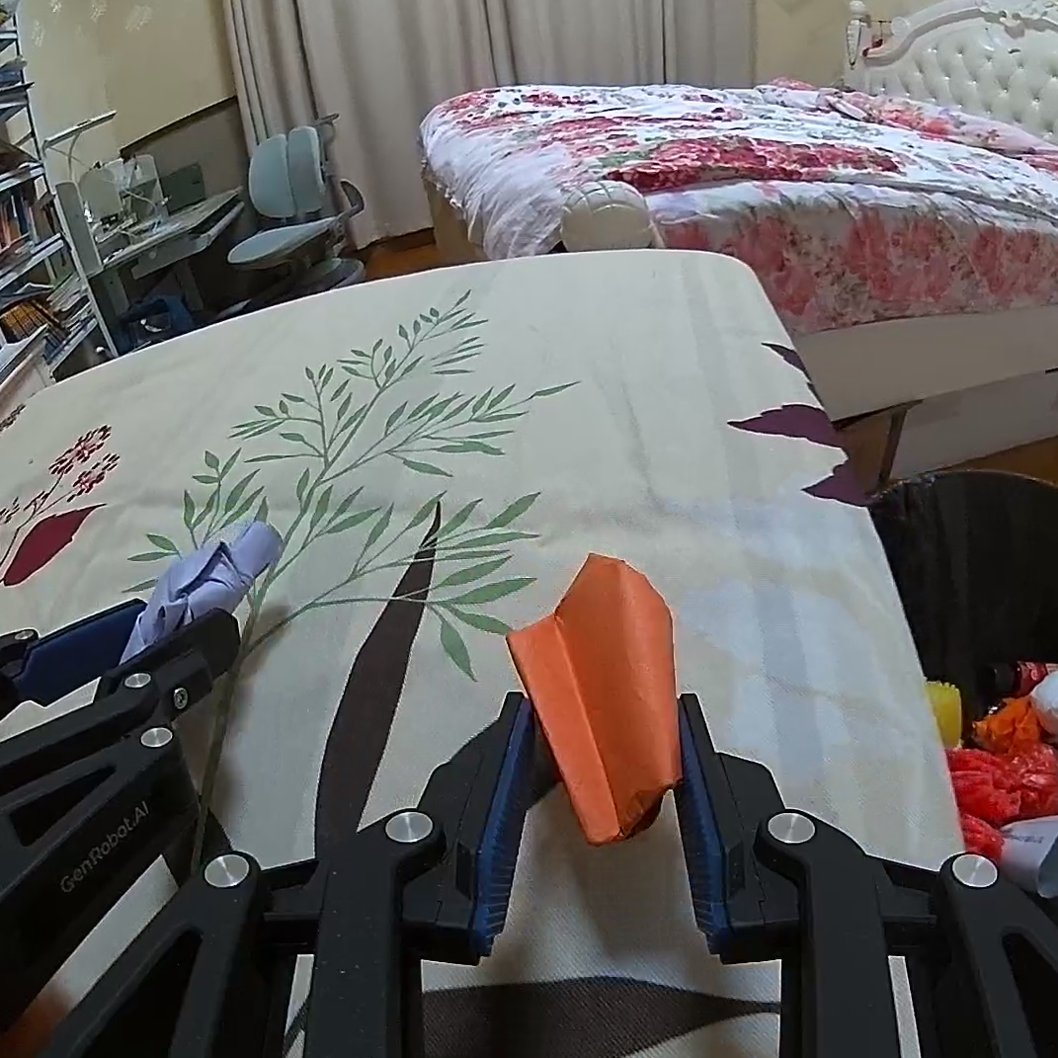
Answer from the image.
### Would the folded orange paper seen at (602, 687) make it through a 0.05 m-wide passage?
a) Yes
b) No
a) Yes

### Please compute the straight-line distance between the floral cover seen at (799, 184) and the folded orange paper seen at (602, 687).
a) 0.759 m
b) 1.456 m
a) 0.759 m

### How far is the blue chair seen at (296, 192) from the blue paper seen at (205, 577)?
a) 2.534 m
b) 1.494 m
a) 2.534 m

